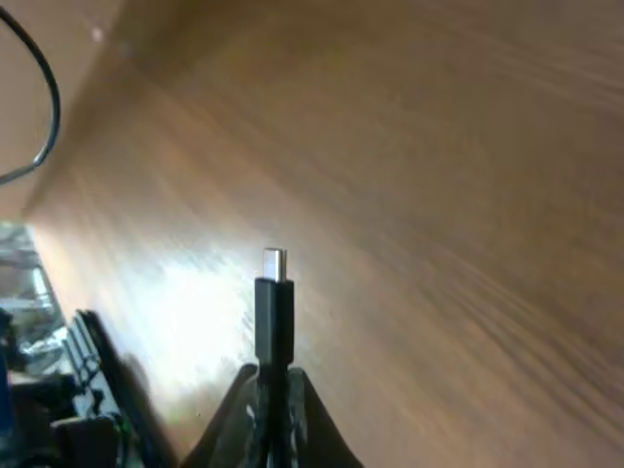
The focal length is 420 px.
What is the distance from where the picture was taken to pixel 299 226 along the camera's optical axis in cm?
40.5

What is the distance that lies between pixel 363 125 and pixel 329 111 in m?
0.044

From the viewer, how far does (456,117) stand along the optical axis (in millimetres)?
341

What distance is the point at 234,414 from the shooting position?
0.069 metres

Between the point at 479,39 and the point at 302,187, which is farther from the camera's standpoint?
the point at 302,187

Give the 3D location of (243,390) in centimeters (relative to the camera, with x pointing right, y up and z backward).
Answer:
(-1.3, -2.9, -7.8)

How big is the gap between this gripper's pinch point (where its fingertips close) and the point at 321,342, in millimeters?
281

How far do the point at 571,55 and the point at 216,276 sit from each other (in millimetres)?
364

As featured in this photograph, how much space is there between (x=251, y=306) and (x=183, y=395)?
0.134 metres

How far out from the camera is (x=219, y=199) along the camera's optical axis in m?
0.477

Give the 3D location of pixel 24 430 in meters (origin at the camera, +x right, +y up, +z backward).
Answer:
(-0.256, -0.175, -0.354)

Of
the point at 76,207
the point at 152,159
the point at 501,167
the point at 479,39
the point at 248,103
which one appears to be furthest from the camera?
the point at 76,207

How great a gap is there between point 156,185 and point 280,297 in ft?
1.675

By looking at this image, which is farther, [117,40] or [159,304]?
[117,40]

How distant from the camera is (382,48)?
392 millimetres

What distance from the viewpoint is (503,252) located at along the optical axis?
0.303 metres

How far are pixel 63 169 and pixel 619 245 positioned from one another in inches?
31.30

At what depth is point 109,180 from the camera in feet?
2.047

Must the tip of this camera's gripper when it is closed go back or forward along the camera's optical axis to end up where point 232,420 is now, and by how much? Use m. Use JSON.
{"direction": "back", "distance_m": 0.028}

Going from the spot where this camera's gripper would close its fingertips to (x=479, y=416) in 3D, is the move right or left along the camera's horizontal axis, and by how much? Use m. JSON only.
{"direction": "right", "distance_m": 0.119}

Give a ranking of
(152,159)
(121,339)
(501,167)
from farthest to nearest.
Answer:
(152,159)
(121,339)
(501,167)

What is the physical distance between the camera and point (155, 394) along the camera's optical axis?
47.5cm

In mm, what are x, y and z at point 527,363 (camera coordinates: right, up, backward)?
(138, -83, -282)

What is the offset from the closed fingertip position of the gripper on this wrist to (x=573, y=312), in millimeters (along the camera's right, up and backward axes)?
(170, -14, -180)

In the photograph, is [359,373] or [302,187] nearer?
[359,373]

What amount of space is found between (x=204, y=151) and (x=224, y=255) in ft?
0.458

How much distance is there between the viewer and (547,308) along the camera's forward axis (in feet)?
0.925
